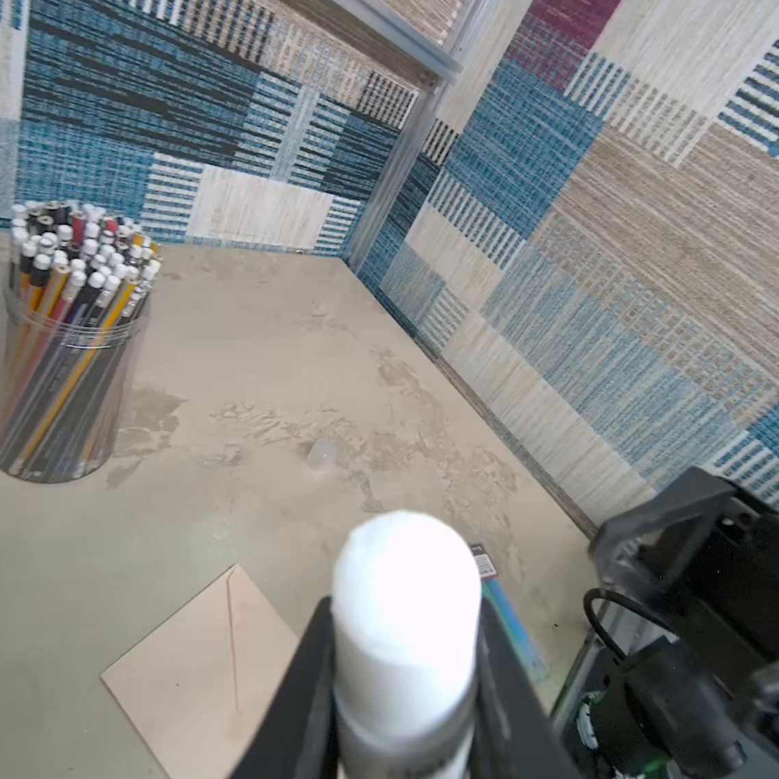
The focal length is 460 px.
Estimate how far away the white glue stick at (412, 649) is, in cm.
6.6
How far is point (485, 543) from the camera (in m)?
0.56
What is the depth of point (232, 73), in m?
0.61
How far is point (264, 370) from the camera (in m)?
0.58
